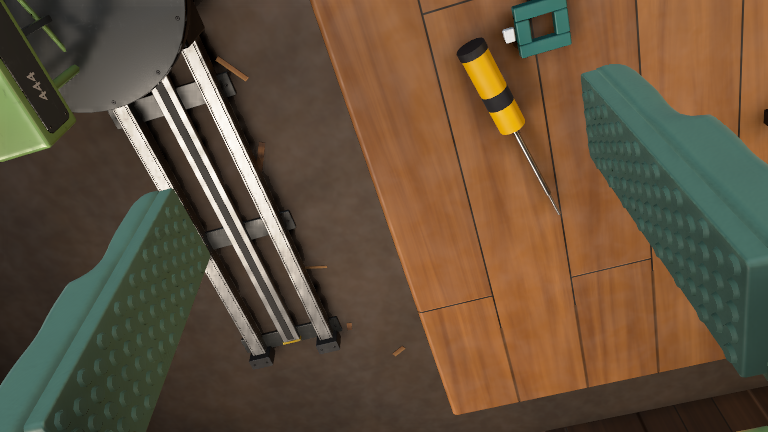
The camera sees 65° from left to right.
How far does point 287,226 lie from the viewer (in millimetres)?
1690

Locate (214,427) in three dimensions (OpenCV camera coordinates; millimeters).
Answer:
(-612, 763, 2162)

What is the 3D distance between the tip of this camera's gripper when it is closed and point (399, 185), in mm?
668

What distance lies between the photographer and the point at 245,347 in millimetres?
1937

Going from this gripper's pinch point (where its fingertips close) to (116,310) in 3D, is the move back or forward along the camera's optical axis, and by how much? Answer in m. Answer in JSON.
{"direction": "back", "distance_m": 0.035}

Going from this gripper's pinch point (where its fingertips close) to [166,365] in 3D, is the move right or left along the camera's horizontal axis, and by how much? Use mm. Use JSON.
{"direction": "left", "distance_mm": 43}

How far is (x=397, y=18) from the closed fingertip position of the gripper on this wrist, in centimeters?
58.9

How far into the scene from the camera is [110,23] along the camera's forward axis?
1.136 meters

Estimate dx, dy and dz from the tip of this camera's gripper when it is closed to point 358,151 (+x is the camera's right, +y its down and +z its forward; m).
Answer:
(-0.066, -0.159, 1.436)

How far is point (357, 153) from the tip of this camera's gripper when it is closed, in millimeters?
1449

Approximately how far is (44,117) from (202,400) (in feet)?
5.221

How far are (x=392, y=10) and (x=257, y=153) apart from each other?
3.138 ft

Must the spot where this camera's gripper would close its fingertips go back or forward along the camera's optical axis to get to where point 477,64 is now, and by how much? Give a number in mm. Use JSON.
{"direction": "forward", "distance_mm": 544}

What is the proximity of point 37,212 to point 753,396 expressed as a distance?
2383 mm

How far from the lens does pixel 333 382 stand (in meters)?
2.052

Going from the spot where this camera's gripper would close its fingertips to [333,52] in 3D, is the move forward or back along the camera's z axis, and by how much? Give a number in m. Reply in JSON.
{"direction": "forward", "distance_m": 0.567}

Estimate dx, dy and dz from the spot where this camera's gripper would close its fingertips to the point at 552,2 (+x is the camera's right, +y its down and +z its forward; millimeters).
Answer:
(191, -229, 528)

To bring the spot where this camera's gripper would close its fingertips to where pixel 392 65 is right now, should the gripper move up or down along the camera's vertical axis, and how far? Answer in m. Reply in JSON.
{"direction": "up", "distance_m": 0.170}

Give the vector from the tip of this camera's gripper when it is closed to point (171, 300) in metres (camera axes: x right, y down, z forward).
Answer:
(-0.046, 0.030, -0.014)

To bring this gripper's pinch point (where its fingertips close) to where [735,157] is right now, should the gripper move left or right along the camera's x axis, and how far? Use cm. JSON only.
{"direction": "right", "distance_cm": 5.5}
